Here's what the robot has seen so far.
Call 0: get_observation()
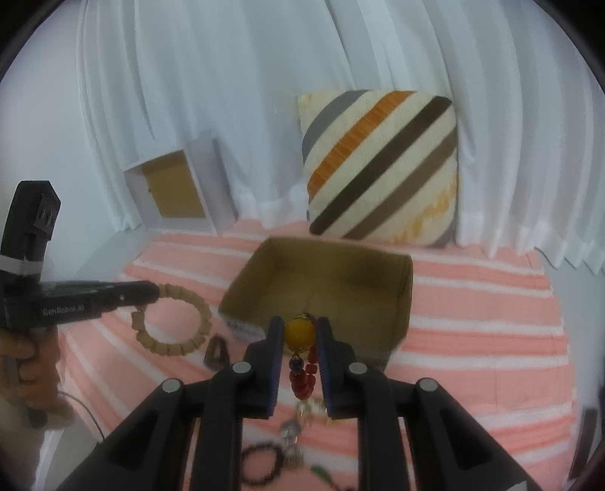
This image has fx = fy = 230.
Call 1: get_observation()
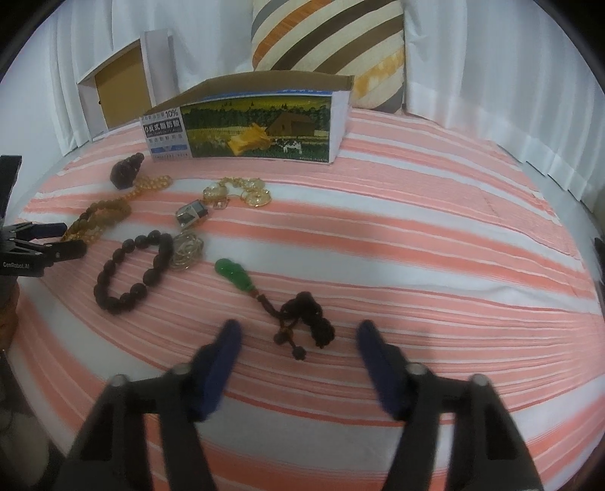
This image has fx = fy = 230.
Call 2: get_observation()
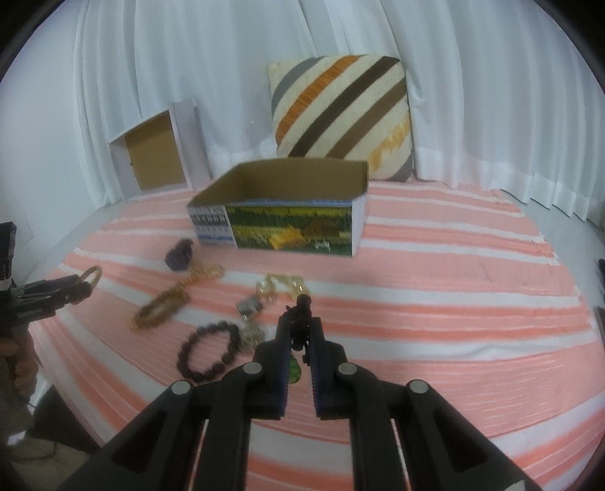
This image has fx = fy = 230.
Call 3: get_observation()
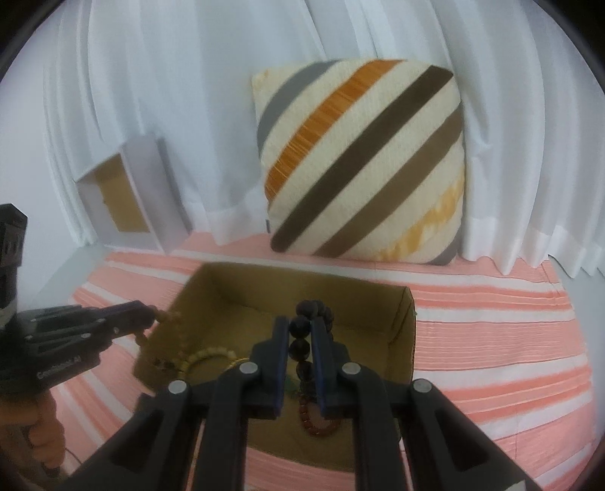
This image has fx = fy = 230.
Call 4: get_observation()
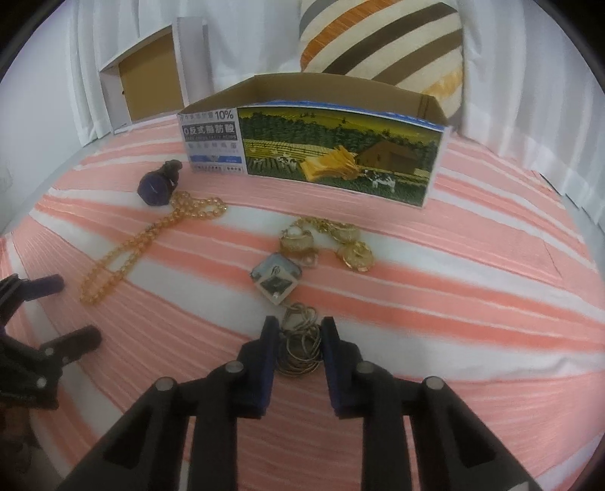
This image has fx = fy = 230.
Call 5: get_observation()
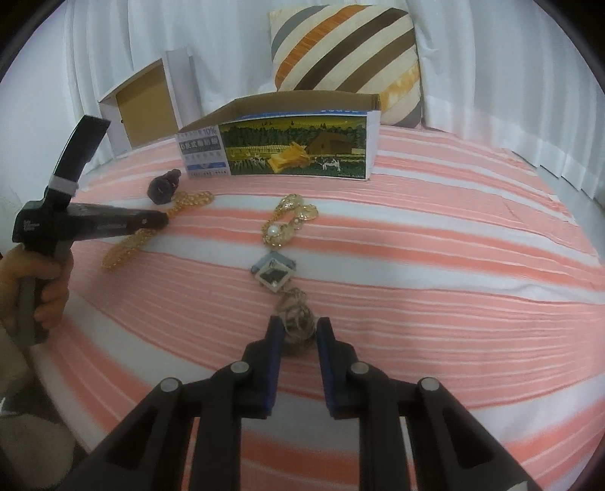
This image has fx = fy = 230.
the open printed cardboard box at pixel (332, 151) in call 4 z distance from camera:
7.3 inches
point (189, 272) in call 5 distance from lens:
7.0 inches
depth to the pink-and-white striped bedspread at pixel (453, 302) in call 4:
5.2 inches
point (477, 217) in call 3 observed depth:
12.9 inches
